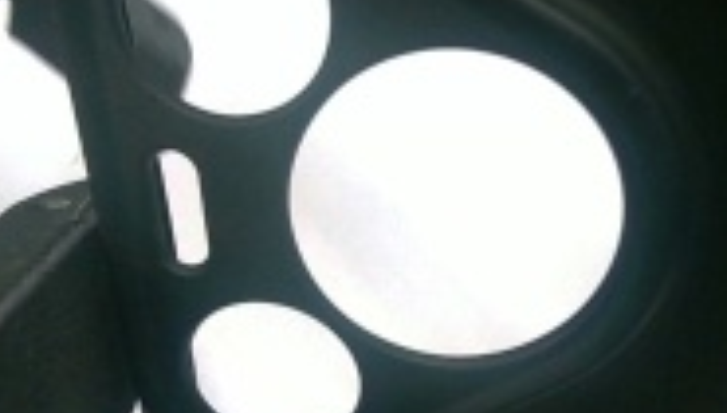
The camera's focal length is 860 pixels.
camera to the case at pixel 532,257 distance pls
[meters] The camera sees the case at pixel 532,257 at a depth of 0.270 meters.
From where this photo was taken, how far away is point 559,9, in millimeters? From where the picture was taken, point 559,9 is about 69 millimeters away.
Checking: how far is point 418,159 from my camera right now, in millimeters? Point 418,159 lies at roughly 312 millimeters from the camera.
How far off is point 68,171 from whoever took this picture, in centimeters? Seen from the camera, point 68,171 lies at a depth of 36.0 centimeters.
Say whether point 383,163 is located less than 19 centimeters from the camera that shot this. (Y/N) N
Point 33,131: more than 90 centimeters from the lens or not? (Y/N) N
